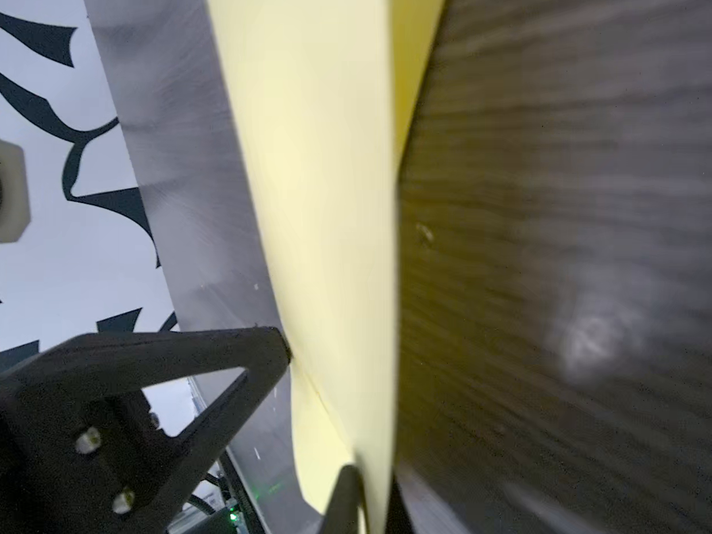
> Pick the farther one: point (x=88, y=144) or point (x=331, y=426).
It would be point (x=88, y=144).
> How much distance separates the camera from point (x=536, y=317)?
55 mm, roughly.
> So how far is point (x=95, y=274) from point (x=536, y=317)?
Straight line: 637 mm.
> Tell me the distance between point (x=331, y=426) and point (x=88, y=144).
It's about 558 mm.
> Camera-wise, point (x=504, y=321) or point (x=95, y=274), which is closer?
Point (x=504, y=321) sits closer.
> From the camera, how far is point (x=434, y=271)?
Looks like 71 mm.
